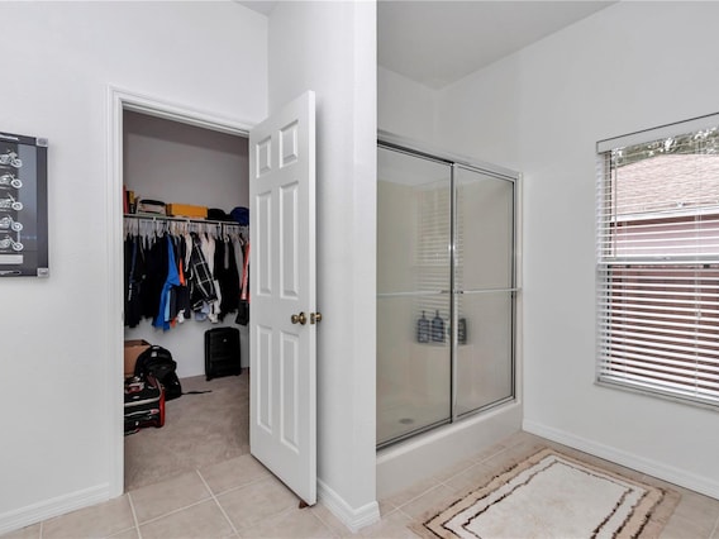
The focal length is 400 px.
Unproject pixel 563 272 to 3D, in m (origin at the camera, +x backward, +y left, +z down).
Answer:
(-2.77, -1.44, 0.02)

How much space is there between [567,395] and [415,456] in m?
1.25

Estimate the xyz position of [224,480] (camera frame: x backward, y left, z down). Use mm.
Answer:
(-2264, 749, 1176)

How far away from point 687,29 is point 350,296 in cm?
240

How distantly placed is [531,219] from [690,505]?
1896 millimetres

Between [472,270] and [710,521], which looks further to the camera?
[472,270]

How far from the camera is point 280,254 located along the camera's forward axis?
2.18m

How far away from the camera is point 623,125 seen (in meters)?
2.46

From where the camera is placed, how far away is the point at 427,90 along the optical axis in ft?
12.2

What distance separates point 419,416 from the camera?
2417 millimetres

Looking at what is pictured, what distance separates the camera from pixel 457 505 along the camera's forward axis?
200cm

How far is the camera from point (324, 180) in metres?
2.02

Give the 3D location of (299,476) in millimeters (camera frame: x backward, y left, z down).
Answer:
(-2026, 299, 1040)

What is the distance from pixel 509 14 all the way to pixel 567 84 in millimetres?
615

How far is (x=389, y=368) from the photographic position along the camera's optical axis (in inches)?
91.2

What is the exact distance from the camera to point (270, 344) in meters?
2.29

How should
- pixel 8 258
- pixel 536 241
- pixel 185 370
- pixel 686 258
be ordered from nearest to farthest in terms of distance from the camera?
pixel 8 258 < pixel 686 258 < pixel 536 241 < pixel 185 370

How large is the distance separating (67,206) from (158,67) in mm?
892

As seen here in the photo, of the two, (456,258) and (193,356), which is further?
(193,356)

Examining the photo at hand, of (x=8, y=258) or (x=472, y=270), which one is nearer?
(x=8, y=258)

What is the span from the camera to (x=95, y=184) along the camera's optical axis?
6.67 feet

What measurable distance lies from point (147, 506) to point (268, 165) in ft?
6.08

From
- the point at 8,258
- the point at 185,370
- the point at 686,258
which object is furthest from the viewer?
the point at 185,370
